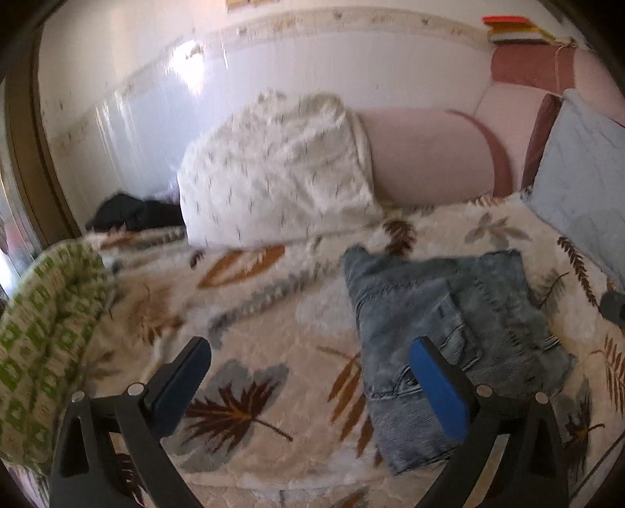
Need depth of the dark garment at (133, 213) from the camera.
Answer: 47.3 centimeters
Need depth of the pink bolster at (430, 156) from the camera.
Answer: 43.5 centimeters
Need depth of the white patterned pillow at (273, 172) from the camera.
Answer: 37.1 centimeters
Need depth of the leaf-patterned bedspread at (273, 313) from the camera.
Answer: 29.4 centimeters
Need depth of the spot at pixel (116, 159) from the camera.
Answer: 64.3 centimeters
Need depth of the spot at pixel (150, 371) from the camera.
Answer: 23.0 centimeters
